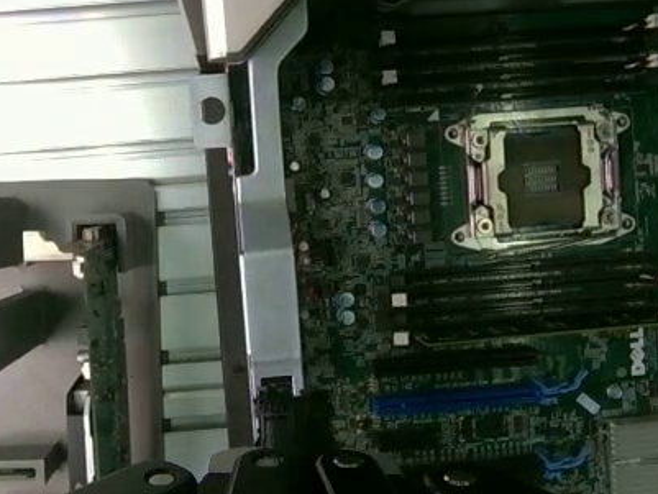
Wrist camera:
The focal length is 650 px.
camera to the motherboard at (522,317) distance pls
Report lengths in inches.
14.4 inches

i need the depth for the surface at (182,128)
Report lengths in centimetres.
35.6 centimetres

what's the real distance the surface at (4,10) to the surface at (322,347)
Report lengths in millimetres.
259 millimetres

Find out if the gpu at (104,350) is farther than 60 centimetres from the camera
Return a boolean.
false

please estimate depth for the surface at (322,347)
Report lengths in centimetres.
35.5 centimetres

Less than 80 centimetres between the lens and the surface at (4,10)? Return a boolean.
true

